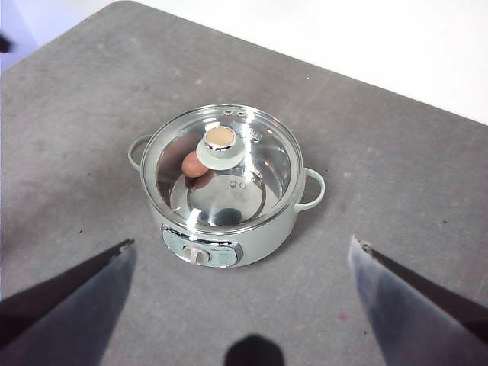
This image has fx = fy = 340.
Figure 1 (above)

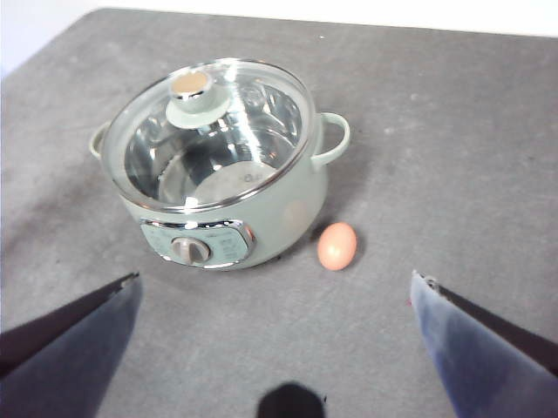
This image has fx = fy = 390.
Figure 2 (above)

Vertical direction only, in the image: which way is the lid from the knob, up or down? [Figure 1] Up.
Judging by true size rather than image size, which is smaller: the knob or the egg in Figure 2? The knob.
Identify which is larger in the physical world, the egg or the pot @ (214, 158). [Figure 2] The pot.
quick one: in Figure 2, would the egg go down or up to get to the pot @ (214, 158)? Up.
